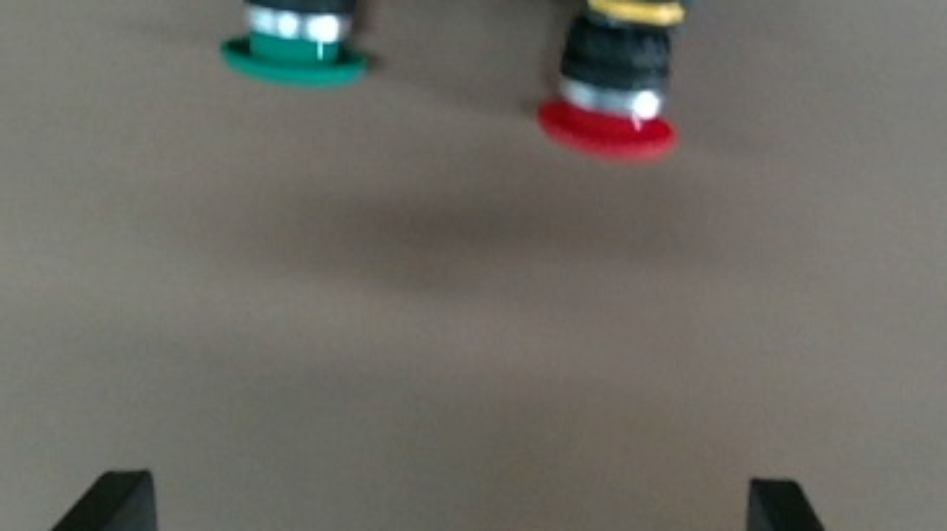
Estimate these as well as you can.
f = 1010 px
sideways move needed to align with the red button at (x=623, y=6) in centimeters?
=> Estimate: 3.5 centimeters right.
How far away along the pointing direction is the red button at (x=623, y=6) from the gripper fingertips in centimeters?
=> Around 9.4 centimeters forward.
Estimate the vertical offset, in the gripper frame, from the end-effector axis to the red button at (x=623, y=6). I need it in centimeters.
=> Nudge it 8.1 centimeters up.
